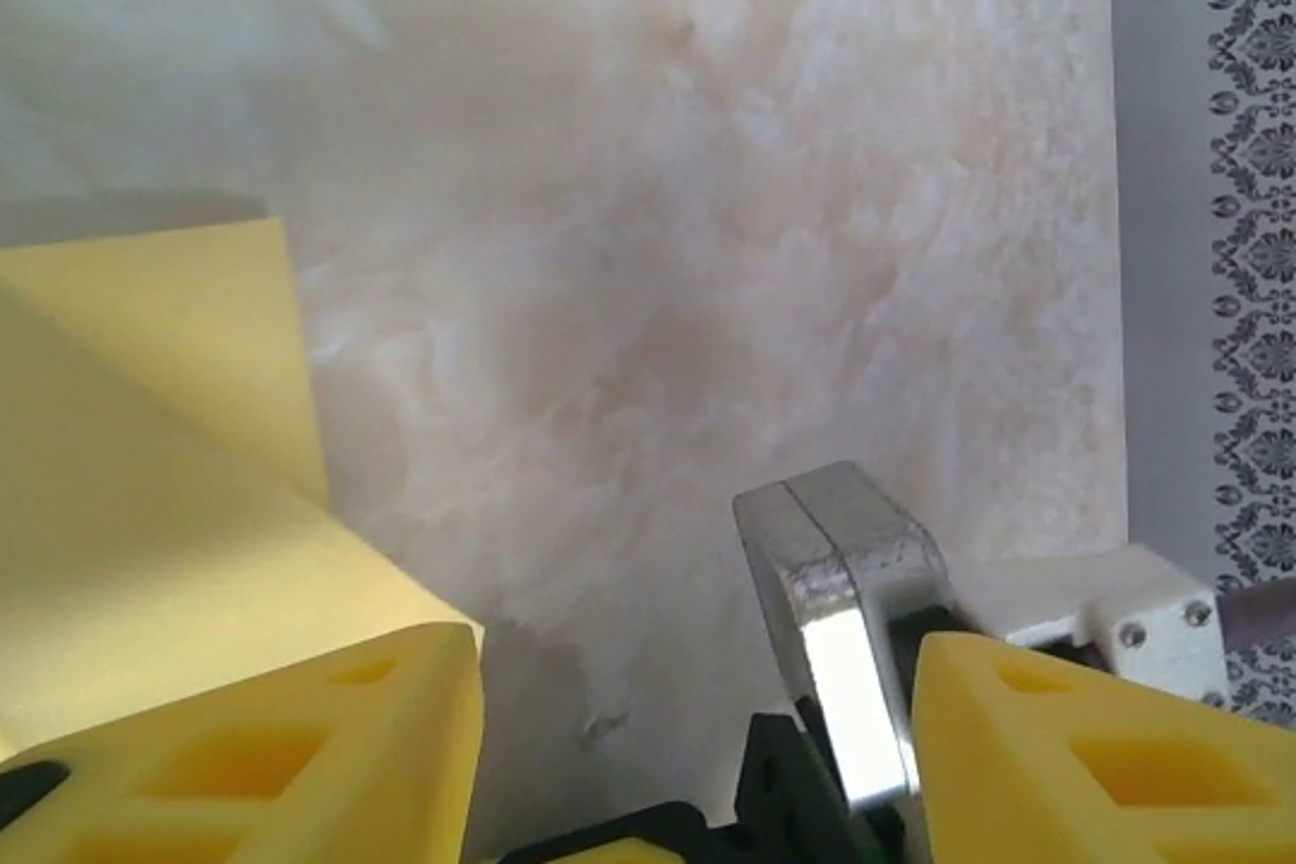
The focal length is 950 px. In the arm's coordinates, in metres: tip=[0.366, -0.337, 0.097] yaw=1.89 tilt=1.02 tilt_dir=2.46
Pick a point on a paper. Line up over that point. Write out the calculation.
Paper: pixel (109, 464)
Where the gripper would land: (264, 560)
Gap right in the image ≈ -0.022 m
Gap up in the image ≈ 0.017 m
Image right, in the arm's axes = (cos(yaw), sin(yaw)) = (cos(1.89), sin(1.89)) = (-0.314, 0.949)
Image up, in the arm's axes = (-sin(yaw), cos(yaw)) = (-0.949, -0.314)
Move = gap right × image right + gap up × image up = -0.022 × (-0.314, 0.949) + 0.017 × (-0.949, -0.314) = (-0.009, -0.026) m
New position = tip + move = (0.366, -0.337) + (-0.009, -0.026) = (0.357, -0.363) m
Length of the move = √((-0.009)² + (-0.026)²) = 0.028 m
Already lined up (within 0.02 m)? 0.028 ≥ 0.02, so no
